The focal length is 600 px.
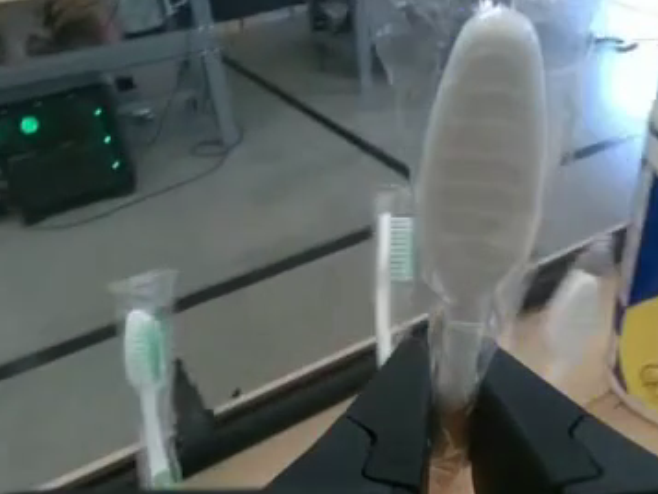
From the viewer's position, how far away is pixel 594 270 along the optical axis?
48.2 centimetres

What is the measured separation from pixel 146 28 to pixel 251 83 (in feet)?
3.604

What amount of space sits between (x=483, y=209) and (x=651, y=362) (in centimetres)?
31.9

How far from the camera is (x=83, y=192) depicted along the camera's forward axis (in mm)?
2866

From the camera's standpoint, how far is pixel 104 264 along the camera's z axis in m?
2.395

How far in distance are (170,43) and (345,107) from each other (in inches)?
41.31

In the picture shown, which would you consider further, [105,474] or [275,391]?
[275,391]

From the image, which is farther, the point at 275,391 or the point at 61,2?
the point at 61,2

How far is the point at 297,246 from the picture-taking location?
233.4cm

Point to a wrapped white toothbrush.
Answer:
(474, 181)

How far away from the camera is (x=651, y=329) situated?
32.4 cm

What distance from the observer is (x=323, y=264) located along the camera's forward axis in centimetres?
219.6

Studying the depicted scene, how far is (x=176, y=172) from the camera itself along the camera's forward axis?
3.068m

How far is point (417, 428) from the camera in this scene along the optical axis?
0.229 feet

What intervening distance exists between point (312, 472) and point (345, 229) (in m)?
2.340

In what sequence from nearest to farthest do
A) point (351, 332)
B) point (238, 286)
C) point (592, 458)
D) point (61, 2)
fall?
point (592, 458) → point (351, 332) → point (238, 286) → point (61, 2)

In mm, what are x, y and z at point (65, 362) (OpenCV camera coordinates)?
(-806, 357, 1926)

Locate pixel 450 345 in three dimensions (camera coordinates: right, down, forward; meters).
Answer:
(0.017, 0.014, 0.082)
